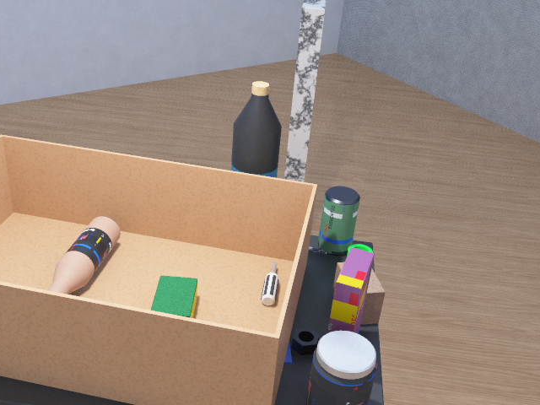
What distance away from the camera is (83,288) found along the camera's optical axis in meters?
1.056

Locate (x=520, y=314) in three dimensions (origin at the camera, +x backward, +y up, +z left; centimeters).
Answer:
(-248.3, -44.1, -98.6)

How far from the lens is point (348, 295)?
0.874 metres

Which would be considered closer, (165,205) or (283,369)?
(283,369)

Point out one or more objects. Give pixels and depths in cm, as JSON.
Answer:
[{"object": "nut", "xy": [303, 337], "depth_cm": 99.6}, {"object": "bottle", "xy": [85, 256], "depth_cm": 104.5}, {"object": "jar", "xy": [342, 370], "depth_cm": 79.3}, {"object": "can", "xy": [338, 220], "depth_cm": 116.6}]

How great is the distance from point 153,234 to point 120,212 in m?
0.075

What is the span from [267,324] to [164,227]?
303mm

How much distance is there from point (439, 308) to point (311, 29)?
118.7 cm

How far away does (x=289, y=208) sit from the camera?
1.120 metres

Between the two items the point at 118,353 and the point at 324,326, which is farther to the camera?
the point at 324,326

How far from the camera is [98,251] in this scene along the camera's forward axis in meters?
1.075

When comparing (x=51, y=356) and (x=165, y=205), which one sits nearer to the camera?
(x=51, y=356)

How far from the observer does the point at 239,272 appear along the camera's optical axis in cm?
113.3

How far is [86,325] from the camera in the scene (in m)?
0.800

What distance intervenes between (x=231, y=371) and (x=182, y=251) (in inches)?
16.32

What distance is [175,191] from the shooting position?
1.147m

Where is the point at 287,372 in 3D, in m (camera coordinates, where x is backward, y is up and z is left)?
(-0.938, -0.255, -0.026)

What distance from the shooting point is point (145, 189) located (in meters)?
1.156
